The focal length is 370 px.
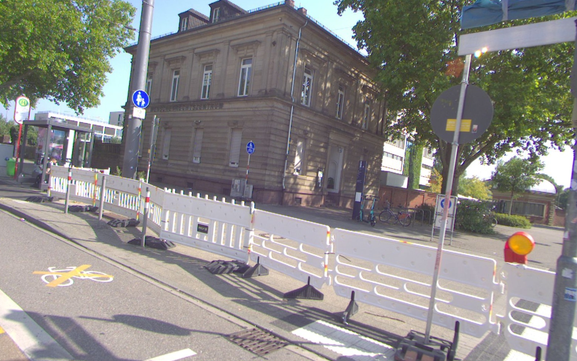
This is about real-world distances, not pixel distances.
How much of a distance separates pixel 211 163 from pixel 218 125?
2.20 m

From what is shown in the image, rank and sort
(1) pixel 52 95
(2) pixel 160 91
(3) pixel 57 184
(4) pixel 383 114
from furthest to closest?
1. (1) pixel 52 95
2. (4) pixel 383 114
3. (2) pixel 160 91
4. (3) pixel 57 184

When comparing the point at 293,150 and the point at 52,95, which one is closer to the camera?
the point at 293,150

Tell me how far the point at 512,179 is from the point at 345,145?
1809 centimetres

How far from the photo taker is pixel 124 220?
9.66 metres

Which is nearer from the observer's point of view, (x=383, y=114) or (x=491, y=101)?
(x=491, y=101)

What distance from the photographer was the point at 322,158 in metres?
23.0

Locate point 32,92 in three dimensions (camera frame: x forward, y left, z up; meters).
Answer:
(33.15, 22.73, 7.56)

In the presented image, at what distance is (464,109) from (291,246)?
19.7 ft

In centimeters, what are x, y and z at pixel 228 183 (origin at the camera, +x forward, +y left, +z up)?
(2088, 339, -18)

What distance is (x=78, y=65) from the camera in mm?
30537

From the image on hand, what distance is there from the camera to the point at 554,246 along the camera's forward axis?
20.2m

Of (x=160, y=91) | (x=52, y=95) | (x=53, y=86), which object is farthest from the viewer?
(x=52, y=95)

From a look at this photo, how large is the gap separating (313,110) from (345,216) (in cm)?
624

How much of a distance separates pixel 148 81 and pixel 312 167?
1457 centimetres

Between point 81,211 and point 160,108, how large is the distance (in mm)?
17482

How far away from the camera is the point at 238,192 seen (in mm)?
19937

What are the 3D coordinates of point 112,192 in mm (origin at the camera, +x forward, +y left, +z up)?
(9876, 4671, -300)

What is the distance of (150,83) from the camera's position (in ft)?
91.4

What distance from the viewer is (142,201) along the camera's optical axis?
29.1 feet

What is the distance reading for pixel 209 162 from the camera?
22210mm

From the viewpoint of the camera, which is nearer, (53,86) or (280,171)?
(280,171)

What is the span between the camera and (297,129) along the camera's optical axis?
21.0 meters
